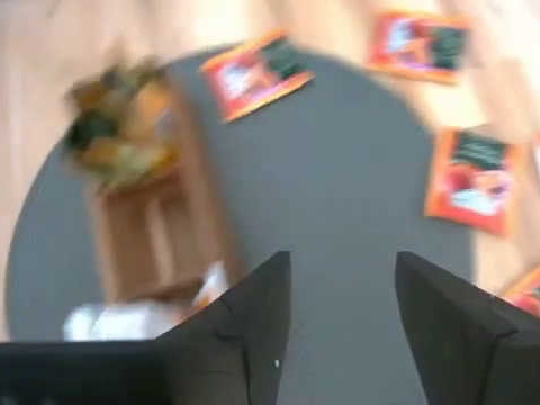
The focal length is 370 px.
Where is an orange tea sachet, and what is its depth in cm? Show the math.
Location: (257, 72)
Edge pixels: (213, 93), (297, 54)
Span in the image = sqrt((297 - 213)**2 + (93 - 54)**2) = 93 px
Physical span ~ 8.2 cm
Depth = focal length * physical span / span in the image = 370 * 8.2 / 93 = 32.6 cm
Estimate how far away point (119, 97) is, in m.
0.25
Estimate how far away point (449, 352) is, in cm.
7.5
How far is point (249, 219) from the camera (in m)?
0.29
